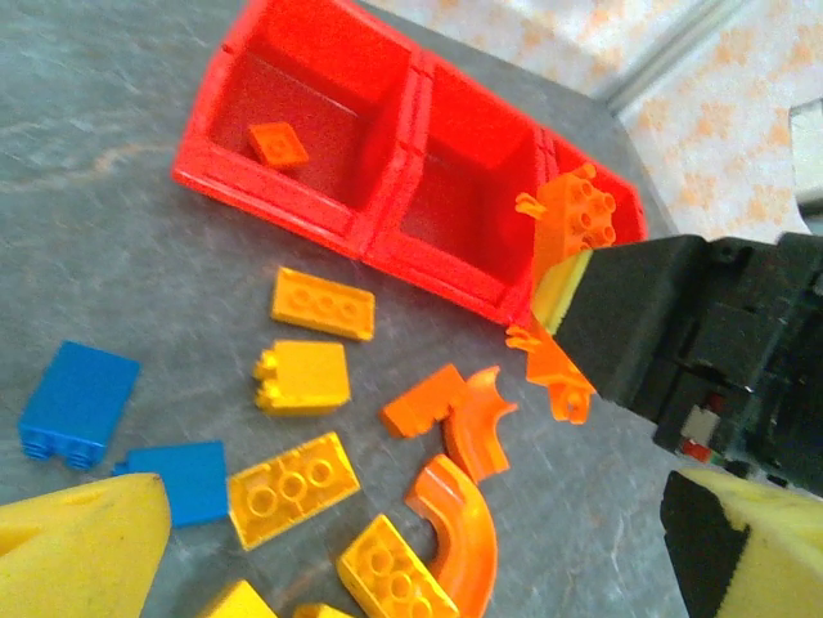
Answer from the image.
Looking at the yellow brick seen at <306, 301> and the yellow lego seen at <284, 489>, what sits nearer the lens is the yellow lego.
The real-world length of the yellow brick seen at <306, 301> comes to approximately sixty-five millimetres.
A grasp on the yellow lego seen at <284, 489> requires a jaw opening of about thirty-two millimetres.
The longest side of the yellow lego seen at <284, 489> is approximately sixty-three millimetres.
